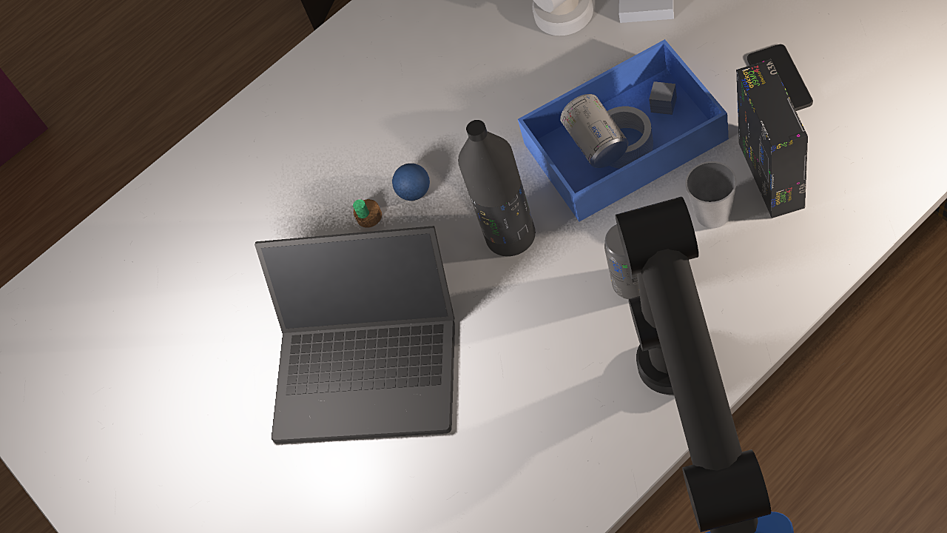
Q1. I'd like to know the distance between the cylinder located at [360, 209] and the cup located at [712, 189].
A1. Approx. 0.6 meters.

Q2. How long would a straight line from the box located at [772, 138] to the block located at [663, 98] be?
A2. Approx. 0.3 meters.

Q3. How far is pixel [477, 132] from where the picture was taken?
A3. Approx. 2.0 meters.

